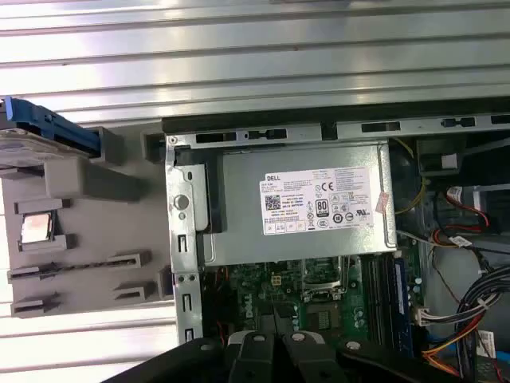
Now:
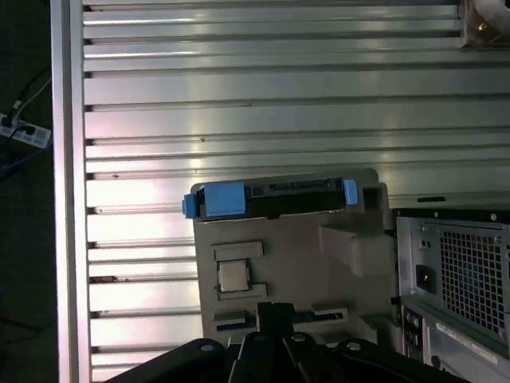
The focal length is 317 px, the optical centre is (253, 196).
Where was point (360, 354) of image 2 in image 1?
on the gripper
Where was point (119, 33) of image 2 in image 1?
out of view
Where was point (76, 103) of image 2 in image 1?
out of view
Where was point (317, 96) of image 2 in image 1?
[125, 54]
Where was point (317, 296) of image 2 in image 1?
[122, 246]
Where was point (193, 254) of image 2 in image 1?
[5, 209]
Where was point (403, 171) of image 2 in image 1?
hidden
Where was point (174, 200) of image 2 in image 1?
out of view
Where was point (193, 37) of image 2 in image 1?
out of view
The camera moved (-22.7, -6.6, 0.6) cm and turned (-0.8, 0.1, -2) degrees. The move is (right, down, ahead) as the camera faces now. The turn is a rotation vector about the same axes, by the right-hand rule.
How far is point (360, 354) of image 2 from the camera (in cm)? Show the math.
Same point in image 1: it moves with the camera, so can't triangulate
Depth by eye ≈ 11.0 cm
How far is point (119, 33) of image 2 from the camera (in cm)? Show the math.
Same point in image 1: out of view, so can't triangulate
Depth by eye ≈ 37.1 cm
